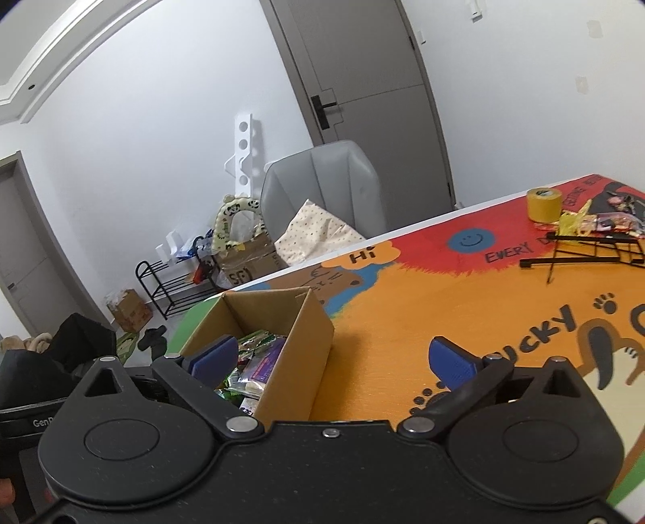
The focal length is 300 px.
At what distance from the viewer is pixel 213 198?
6.569ft

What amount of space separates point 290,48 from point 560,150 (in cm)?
164.7

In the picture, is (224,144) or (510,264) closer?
(510,264)

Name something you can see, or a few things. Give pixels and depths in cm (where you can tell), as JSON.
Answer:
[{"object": "yellow tape roll", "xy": [544, 204], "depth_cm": 47.0}, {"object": "box", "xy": [298, 347], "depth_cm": 32.2}, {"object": "black wire rack", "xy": [585, 250]}]

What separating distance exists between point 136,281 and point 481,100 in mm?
2846

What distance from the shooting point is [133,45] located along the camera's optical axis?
1360mm

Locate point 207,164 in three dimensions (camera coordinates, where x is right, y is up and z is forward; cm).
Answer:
(-85.4, 70.4, 188.4)

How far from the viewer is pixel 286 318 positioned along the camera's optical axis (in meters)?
0.422

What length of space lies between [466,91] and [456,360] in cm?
166.5

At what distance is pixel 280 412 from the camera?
0.262 meters

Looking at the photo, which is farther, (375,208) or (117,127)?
(117,127)

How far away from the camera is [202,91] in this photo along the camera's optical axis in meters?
1.635

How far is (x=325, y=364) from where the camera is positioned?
367 millimetres

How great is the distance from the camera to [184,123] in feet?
5.661

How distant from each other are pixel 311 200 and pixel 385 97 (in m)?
1.124

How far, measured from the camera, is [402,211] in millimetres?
2158

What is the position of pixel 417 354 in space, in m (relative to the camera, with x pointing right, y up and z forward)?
(0.110, -0.112, 0.361)

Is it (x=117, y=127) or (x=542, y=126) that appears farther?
(x=117, y=127)
